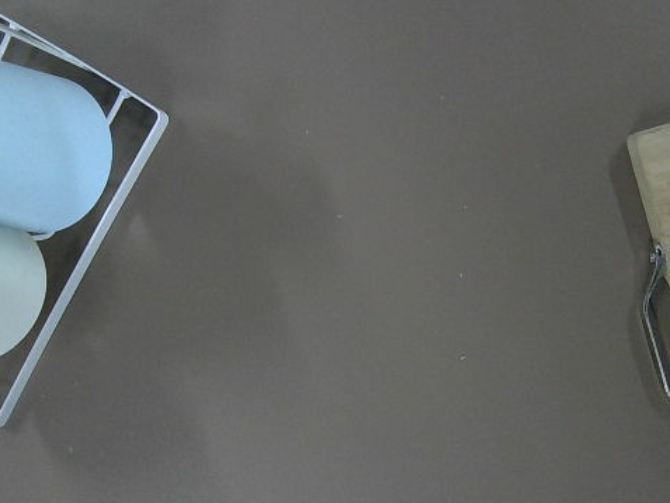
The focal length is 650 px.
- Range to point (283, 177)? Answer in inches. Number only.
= 15.3
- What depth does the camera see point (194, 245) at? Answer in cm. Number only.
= 39.5
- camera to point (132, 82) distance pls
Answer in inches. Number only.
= 15.5
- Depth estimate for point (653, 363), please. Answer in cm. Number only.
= 37.2
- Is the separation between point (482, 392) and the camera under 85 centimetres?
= Yep.
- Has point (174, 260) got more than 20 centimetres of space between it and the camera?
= Yep.
